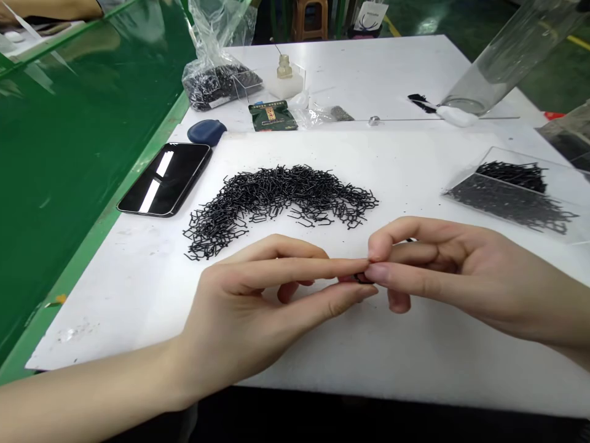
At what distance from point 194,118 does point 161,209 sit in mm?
273

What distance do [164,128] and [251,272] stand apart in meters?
0.432

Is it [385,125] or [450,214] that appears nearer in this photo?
[450,214]

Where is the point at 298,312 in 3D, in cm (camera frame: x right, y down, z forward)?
(0.2, 6.6, 10.5)

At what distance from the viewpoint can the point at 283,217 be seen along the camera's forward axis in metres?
0.217

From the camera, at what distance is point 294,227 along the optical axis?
21.0cm

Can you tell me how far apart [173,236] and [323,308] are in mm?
204

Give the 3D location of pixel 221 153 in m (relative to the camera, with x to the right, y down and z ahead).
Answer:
(-0.107, -0.128, 0.277)

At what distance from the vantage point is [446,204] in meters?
0.227

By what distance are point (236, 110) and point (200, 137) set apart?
13.6 centimetres

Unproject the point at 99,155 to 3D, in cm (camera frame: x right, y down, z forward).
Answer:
(-135.9, -60.5, 129.1)

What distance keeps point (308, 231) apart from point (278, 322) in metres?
0.122

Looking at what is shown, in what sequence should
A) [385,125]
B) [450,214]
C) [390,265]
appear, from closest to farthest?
[390,265] → [450,214] → [385,125]

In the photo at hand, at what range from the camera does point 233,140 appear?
296 mm

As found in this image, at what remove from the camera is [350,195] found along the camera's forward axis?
23.0 centimetres

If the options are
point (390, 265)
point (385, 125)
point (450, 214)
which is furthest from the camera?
point (385, 125)

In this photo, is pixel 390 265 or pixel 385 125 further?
pixel 385 125

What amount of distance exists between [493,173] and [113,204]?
44.9cm

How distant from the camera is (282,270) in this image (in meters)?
0.107

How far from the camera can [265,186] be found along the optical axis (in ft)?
0.755

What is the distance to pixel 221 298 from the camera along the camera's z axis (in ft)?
0.328

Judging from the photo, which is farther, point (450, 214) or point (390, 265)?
point (450, 214)

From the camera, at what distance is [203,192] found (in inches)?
9.37
